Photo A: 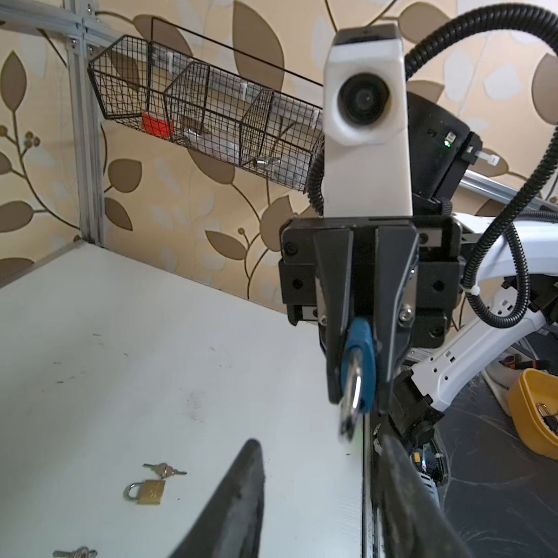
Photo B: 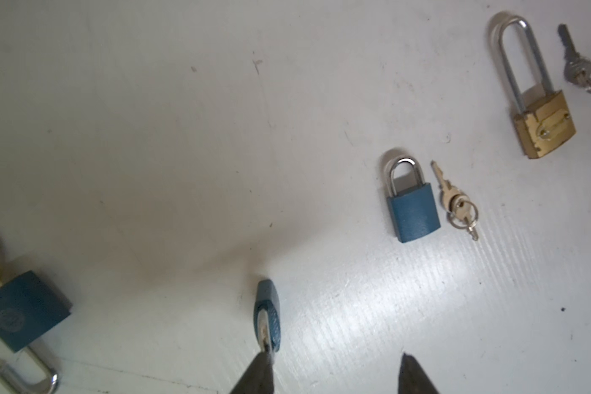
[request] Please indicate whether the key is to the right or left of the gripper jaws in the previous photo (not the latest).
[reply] left
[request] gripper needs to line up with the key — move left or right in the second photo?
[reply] right
